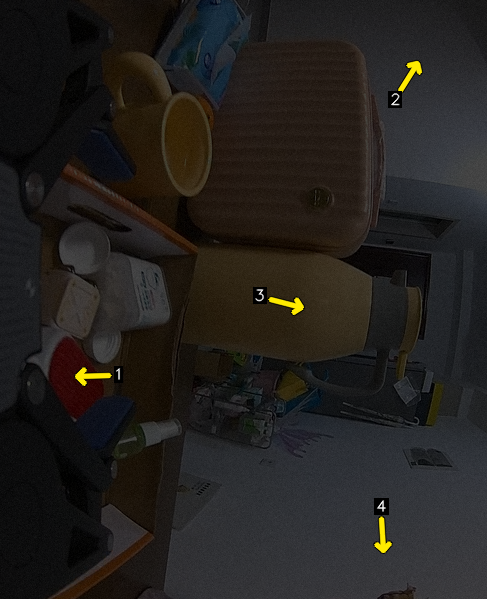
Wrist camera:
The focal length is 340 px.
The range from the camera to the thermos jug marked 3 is 14.6 inches.
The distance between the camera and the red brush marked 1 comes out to 8.3 inches.
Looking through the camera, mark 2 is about 88.4 inches away.
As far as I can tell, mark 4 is 36.4 inches from the camera.
